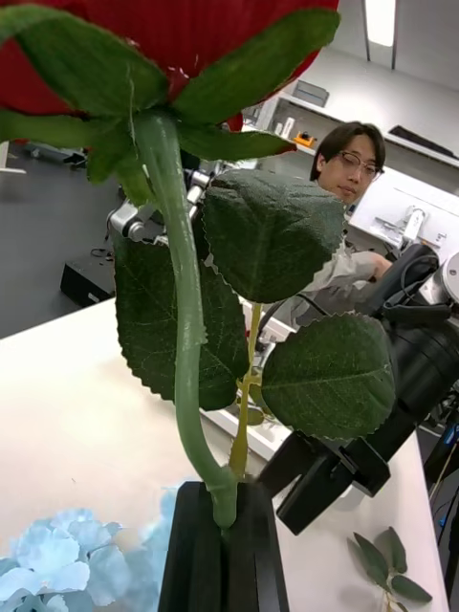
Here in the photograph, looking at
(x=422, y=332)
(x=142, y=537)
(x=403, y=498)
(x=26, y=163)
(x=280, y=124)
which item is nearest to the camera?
(x=422, y=332)

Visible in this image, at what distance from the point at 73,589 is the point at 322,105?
223.44 inches

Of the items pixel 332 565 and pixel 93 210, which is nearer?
pixel 332 565

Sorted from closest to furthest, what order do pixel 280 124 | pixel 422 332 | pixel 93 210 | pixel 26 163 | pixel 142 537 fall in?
pixel 422 332 < pixel 142 537 < pixel 93 210 < pixel 26 163 < pixel 280 124

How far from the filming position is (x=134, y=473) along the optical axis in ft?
1.536

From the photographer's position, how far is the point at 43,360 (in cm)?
58.6

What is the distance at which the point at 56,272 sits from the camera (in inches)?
97.88

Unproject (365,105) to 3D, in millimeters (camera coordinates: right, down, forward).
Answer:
(1816, -2640, 4878)

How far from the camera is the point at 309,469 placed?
28.7 centimetres

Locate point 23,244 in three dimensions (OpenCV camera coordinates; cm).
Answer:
(-145.1, -44.2, 265.1)

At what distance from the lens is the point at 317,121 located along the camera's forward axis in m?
5.090

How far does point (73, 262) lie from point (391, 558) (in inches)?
85.21

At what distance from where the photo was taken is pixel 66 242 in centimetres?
296.7

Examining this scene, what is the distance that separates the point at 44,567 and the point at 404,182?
2665mm

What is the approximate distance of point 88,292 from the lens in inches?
83.76

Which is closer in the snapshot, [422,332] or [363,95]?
[422,332]

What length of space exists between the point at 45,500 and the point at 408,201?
8.346 feet

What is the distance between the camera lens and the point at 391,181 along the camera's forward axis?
242.0 cm

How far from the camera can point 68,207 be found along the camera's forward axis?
3.682 m

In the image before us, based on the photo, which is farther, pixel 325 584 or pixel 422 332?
pixel 325 584

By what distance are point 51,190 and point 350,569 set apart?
432.2 cm

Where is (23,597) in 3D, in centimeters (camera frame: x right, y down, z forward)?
(-12.9, 18.4, 23.5)

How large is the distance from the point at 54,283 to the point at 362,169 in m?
1.977
